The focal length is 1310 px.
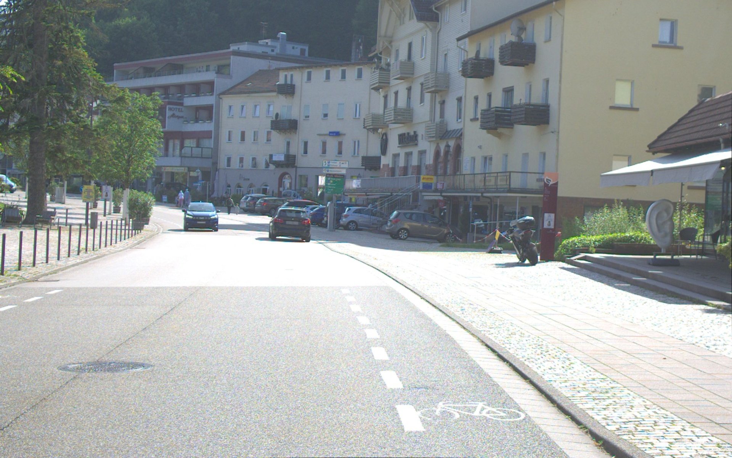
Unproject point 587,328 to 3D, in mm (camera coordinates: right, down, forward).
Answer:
(2894, 1332, 16875)

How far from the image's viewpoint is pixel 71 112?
58459 millimetres

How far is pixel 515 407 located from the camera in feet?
32.6

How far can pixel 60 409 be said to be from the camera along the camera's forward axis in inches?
382

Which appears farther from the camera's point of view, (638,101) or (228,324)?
(638,101)

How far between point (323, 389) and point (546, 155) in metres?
57.8

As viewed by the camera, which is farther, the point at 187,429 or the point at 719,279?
the point at 719,279

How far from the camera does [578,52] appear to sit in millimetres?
64163

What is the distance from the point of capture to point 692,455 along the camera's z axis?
8.08 metres

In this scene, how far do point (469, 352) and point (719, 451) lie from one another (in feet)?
18.1

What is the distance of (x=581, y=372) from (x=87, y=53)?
155 feet

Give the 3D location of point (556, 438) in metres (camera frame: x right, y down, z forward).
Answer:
(1.29, 1.43, 8.77)

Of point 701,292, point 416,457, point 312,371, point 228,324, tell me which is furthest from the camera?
point 701,292

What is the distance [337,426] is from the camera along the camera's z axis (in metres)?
9.19

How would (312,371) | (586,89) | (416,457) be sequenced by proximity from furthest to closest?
1. (586,89)
2. (312,371)
3. (416,457)

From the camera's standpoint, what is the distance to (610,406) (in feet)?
33.5

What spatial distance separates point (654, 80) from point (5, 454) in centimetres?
5999

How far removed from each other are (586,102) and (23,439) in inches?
2278

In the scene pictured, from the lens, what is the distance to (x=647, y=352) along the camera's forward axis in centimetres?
1418

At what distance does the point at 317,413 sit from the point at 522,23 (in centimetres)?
6187

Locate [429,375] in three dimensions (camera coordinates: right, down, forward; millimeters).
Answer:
(605, 1368, 11916)

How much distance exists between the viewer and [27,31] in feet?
194

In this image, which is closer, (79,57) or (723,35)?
(79,57)
